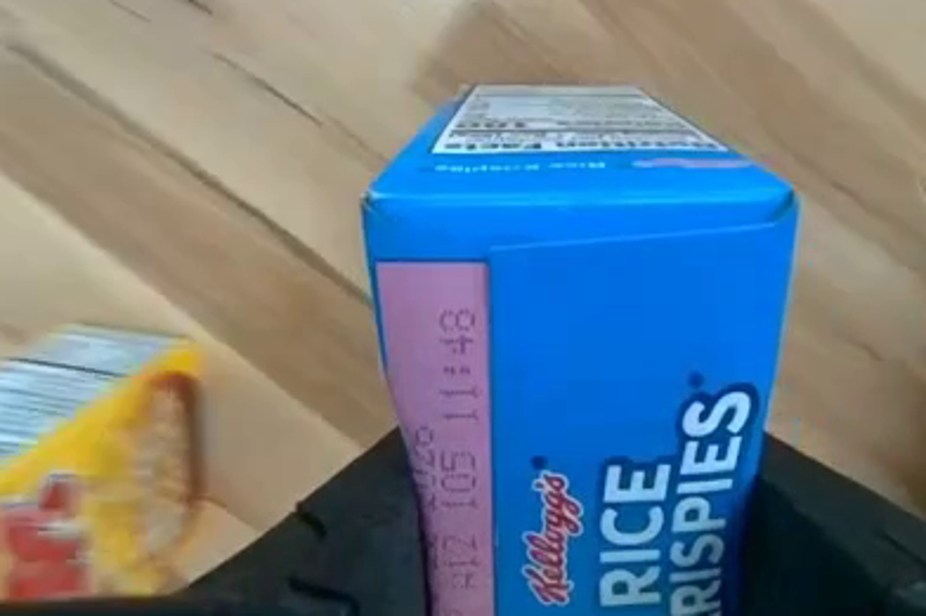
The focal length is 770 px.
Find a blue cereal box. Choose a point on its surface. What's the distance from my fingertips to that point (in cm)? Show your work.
Where the fingertips would meet: pixel (581, 446), depth ≈ 10.9 cm
Blue cereal box: pixel (579, 400), depth ≈ 8.5 cm
Ahead = object depth − fingertip depth = 8.5 − 10.9 = -2.4 cm
Right of the fingertips ≈ -0.3 cm
Down from the fingertips ≈ -0.9 cm
Distance = √(ahead² + right² + down²) = √((-2.4)² + (-0.3)² + (-0.9)²) = 2.6 cm
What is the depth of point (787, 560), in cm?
7.8
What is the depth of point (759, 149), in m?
0.208
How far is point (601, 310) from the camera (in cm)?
8.1
